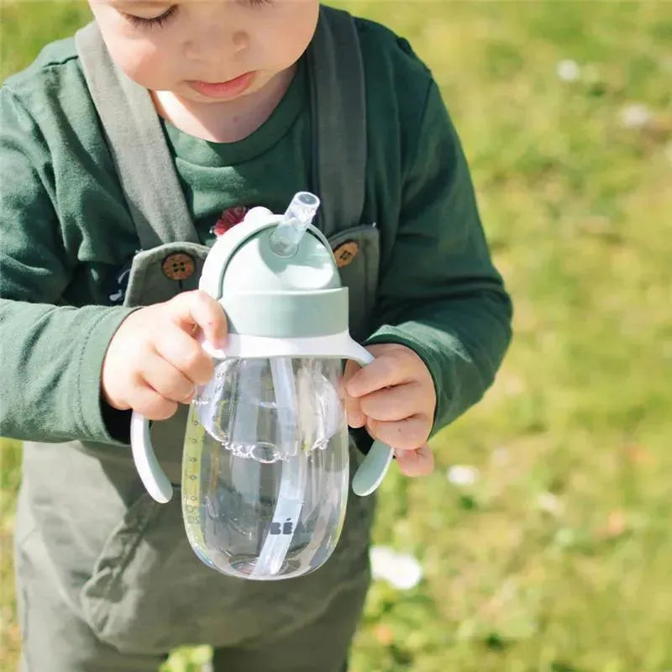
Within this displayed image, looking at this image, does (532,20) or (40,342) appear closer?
(40,342)

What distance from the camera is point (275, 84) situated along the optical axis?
1229 mm

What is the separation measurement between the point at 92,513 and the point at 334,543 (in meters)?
0.33

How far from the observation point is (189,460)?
1.15 metres

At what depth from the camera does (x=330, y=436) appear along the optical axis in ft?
3.61

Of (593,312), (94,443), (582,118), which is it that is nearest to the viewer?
(94,443)

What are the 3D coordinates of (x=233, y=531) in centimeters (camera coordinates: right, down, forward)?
(-10, 20, 115)

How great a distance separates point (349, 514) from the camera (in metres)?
1.41

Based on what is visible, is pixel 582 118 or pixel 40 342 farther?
pixel 582 118

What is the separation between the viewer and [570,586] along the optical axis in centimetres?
203

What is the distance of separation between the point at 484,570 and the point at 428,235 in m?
0.96

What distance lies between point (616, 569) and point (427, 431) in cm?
108

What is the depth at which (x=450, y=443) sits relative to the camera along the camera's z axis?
2291mm

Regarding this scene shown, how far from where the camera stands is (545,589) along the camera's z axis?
2.02 metres

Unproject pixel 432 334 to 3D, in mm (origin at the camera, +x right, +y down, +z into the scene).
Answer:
(106, -1, 1233)

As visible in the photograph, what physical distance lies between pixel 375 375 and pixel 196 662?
3.12 ft

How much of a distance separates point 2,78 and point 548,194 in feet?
4.72

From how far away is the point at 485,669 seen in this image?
190 centimetres

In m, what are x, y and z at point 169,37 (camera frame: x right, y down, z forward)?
(-0.15, -0.27, 1.00)

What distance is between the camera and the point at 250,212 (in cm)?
101

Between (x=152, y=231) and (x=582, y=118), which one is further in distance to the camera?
(x=582, y=118)

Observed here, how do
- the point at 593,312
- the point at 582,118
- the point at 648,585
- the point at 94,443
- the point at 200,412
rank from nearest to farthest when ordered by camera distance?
the point at 200,412, the point at 94,443, the point at 648,585, the point at 593,312, the point at 582,118

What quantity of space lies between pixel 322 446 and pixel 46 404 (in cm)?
27
